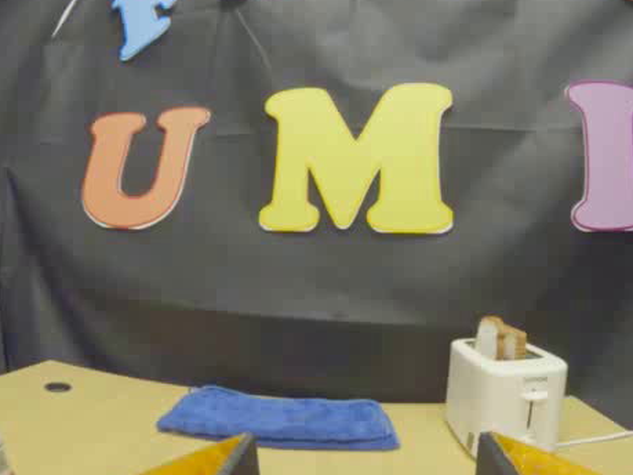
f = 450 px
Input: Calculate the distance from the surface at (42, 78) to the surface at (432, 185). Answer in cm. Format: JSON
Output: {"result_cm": 93.3}
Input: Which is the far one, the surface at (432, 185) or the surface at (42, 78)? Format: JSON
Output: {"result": "surface at (42, 78)"}
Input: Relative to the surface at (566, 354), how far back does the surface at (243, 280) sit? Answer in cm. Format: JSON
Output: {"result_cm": 16.2}
